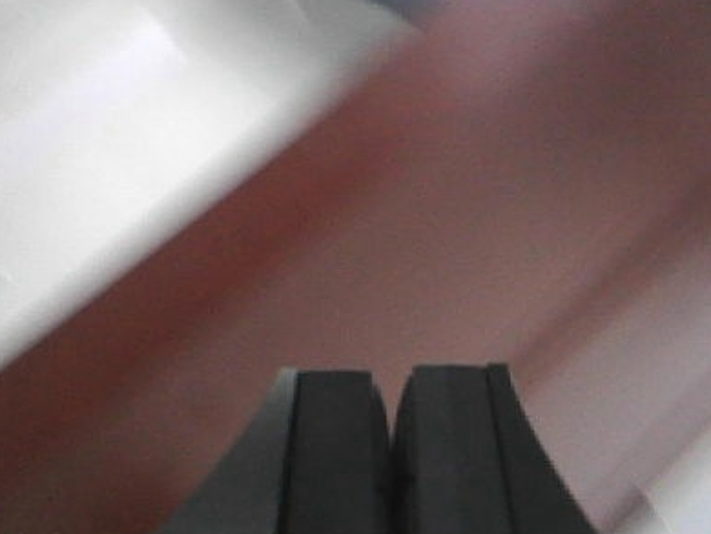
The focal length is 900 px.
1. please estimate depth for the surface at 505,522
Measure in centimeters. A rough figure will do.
9 cm
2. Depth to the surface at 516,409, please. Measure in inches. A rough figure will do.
4 in
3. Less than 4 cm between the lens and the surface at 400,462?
no
